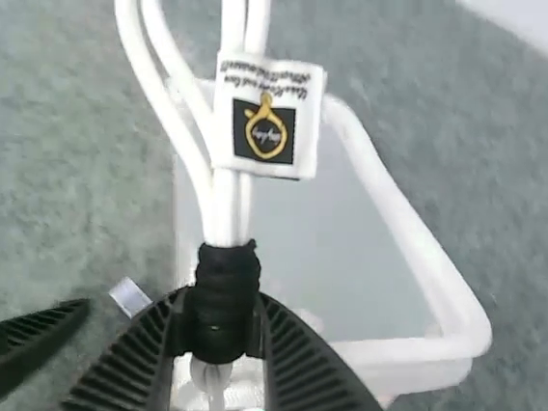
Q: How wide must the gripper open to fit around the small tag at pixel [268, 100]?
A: about 28 mm
